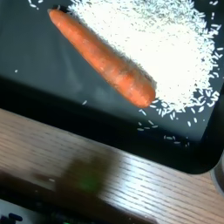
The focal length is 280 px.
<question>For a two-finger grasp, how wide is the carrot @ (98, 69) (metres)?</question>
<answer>0.029</answer>
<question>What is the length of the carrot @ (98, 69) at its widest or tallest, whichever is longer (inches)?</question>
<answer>5.3</answer>
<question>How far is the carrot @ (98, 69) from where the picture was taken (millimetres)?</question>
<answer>272</answer>
